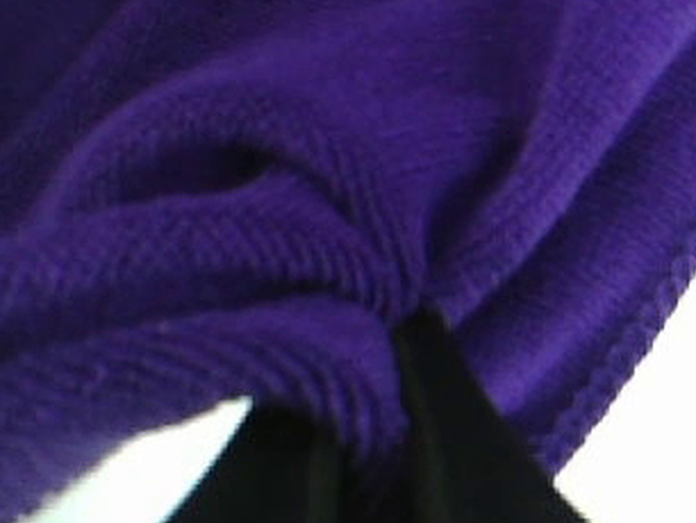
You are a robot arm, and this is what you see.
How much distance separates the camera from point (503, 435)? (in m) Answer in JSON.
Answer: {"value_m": 0.094}
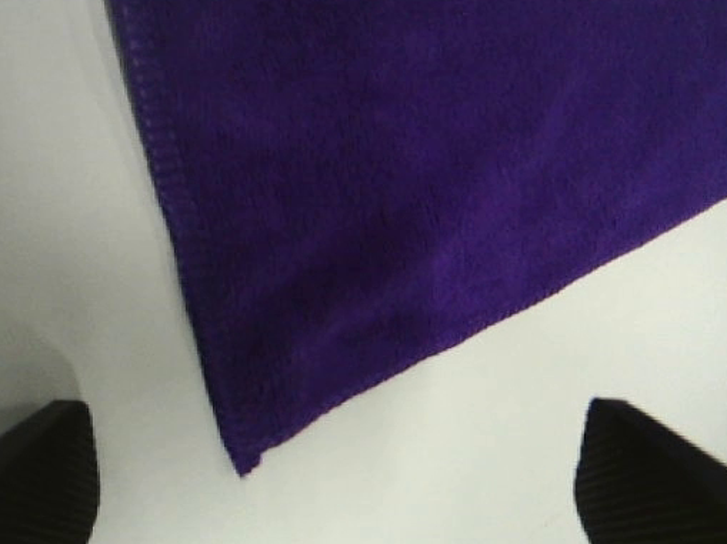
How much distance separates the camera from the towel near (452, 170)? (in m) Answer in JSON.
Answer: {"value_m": 0.162}
